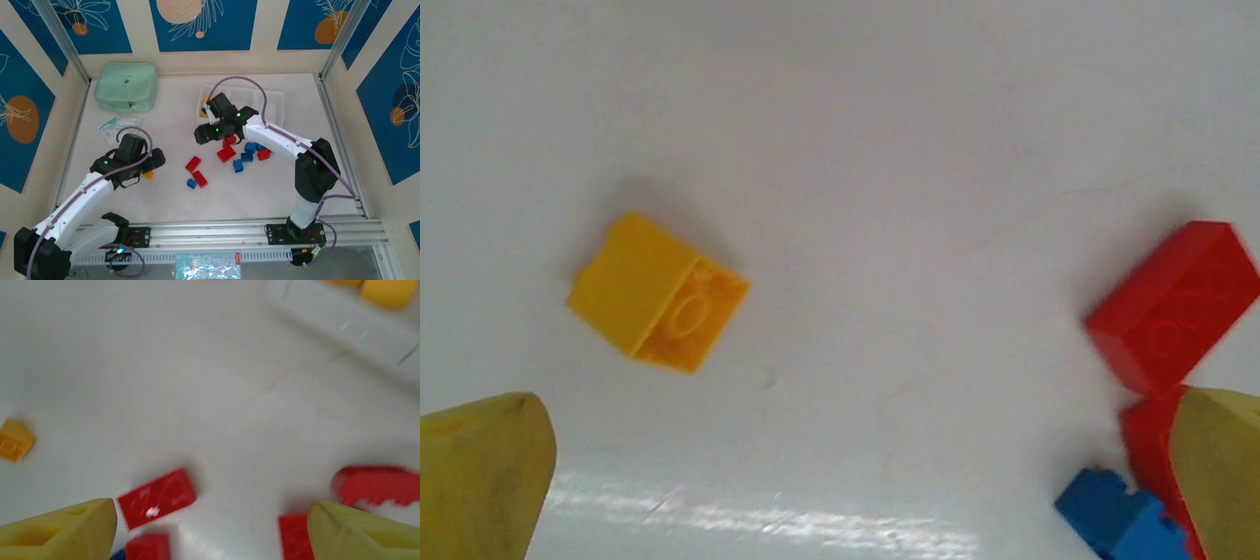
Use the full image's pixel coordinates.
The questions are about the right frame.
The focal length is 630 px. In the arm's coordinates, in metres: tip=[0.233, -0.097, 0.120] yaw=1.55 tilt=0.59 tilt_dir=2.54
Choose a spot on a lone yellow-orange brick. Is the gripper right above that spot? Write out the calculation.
Lone yellow-orange brick: pixel (661, 293)
Going straight down, the gripper lands at: (742, 316)
Gap right in the picture ≈ -0.025 m
Gap up in the picture ≈ 0.011 m
Picture right, in the arm's axes = (cos(yaw), sin(yaw)) = (cos(1.55), sin(1.55)) = (0.021, 1.000)
Picture up, in the arm's axes = (-sin(yaw), cos(yaw)) = (-1.000, 0.021)
Move = gap right * picture right + gap up * picture up = -0.025 * (0.021, 1.000) + 0.011 * (-1.000, 0.021) = (-0.012, -0.025) m
Target = tip + move = (0.233, -0.097) + (-0.012, -0.025) = (0.221, -0.122) m
Length of the move = sqrt((-0.012)^2 + (-0.025)^2) = 0.028 m
Lined up (within 0.02 m)? 0.028 >= 0.02, so no
